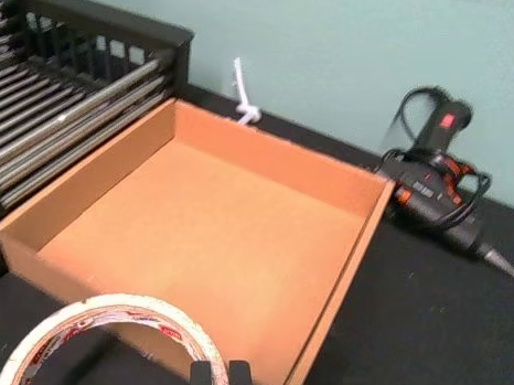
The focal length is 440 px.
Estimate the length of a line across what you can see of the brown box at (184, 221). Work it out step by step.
Actual size ≈ 20.0 cm
Edges: (73, 166), (341, 300)
Size in pixels = √((341 - 73)² + (300 - 166)²) = 300 px
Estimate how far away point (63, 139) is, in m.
0.29
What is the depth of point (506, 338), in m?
0.28
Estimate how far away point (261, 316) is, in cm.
27.7
